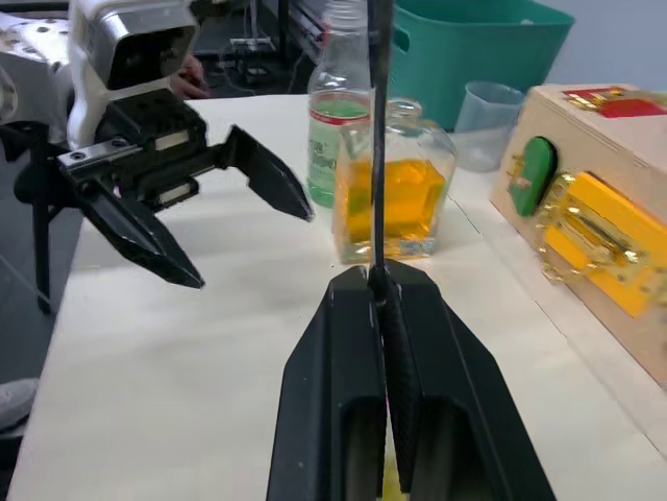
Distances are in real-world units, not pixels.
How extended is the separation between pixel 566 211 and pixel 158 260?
1.098 feet

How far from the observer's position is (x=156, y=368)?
28.5cm

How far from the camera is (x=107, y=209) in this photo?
194mm

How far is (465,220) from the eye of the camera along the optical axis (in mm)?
443

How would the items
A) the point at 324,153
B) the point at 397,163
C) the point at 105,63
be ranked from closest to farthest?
the point at 105,63 → the point at 397,163 → the point at 324,153

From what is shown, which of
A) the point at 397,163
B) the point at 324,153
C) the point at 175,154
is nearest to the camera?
the point at 175,154

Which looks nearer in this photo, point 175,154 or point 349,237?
point 175,154

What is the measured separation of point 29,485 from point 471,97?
1.685ft

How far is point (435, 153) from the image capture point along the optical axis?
1.064ft

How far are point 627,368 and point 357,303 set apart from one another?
338mm

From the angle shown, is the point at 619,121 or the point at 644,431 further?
the point at 619,121

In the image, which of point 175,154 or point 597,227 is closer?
point 175,154

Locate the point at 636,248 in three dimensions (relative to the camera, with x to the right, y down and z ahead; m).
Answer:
(0.229, 0.000, 0.303)

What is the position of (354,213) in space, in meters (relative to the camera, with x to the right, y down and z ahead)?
(0.019, -0.030, 0.351)

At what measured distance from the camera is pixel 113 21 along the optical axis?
170 millimetres

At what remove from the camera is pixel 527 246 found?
1.360 feet

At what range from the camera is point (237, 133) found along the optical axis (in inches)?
9.98

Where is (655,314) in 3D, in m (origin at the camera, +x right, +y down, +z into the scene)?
(0.239, 0.049, 0.297)

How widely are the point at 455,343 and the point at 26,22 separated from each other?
1.038ft

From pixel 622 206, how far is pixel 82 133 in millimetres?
370

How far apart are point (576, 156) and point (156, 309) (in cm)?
37.6

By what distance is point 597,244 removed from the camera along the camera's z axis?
33.2 centimetres

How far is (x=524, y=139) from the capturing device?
1.324 ft
